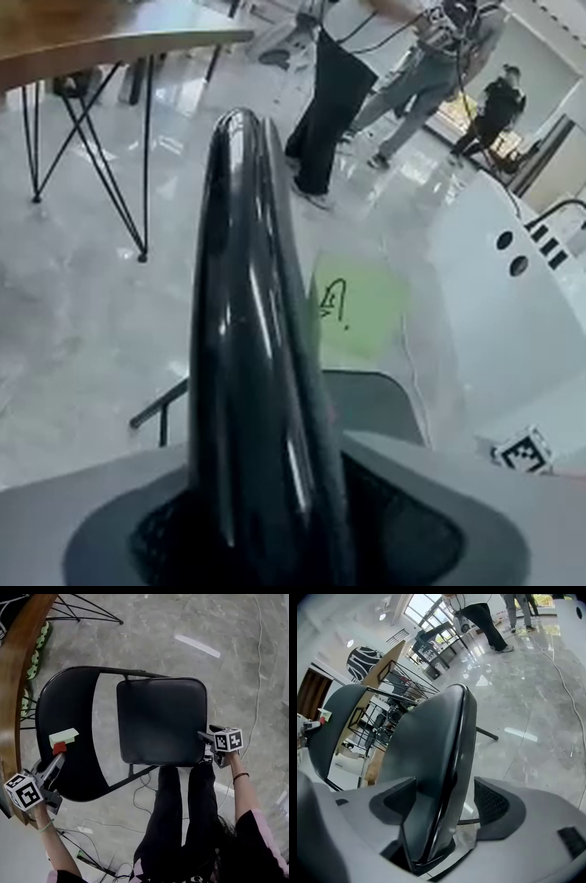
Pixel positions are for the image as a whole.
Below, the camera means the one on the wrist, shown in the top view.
[request] Which is the closer of the two, pixel (52, 359) or pixel (317, 224)?
[reply] pixel (52, 359)
[request] Which is the closer of the two, pixel (451, 277) or pixel (389, 174)?
[reply] pixel (451, 277)
[request] Which is the closer of the two, pixel (495, 355) or pixel (513, 419)?
[reply] pixel (513, 419)
[request] Can you tell how far pixel (201, 27) is from the camera?
[reply] 42 cm
[request] How distant is pixel (451, 277) from pixel (317, 224)?
[reply] 84 cm
[request] Estimate the true distance between pixel (52, 359) and pixel (389, 174).
[reply] 264 cm
[request] distance from pixel (513, 419) to pixel (495, 355)?
[reply] 29 cm
